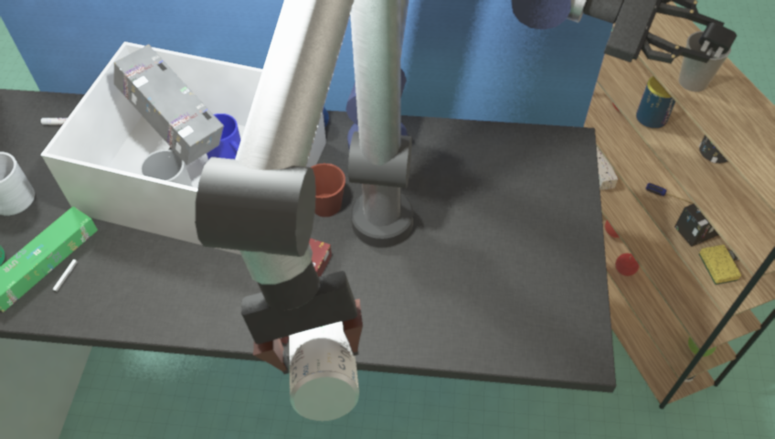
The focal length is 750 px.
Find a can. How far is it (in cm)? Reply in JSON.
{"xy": [323, 373], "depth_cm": 78.7}
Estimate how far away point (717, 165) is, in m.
1.697
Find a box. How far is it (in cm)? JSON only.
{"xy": [167, 104], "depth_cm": 131.9}
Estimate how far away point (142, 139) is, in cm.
153.4
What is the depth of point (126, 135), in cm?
153.2
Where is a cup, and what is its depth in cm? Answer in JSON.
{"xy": [328, 186], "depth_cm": 143.0}
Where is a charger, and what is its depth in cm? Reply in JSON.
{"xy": [716, 39], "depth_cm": 111.8}
